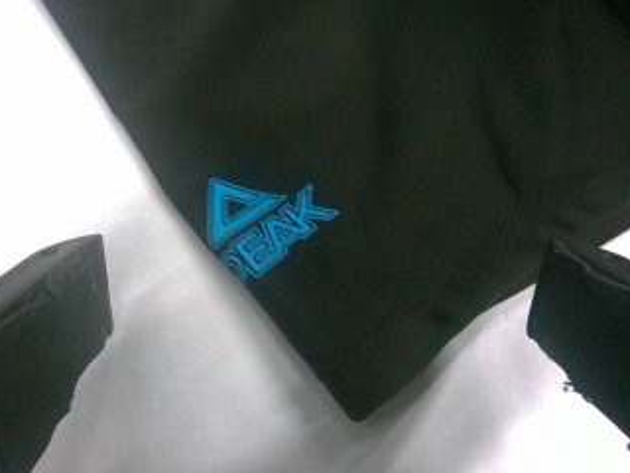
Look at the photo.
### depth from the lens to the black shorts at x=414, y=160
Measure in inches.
5 in

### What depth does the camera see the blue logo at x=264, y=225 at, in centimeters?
11 cm

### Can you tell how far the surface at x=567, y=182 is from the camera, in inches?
5 in

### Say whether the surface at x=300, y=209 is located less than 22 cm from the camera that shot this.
Yes

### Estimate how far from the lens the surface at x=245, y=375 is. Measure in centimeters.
10 cm

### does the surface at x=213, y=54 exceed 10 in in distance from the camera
No

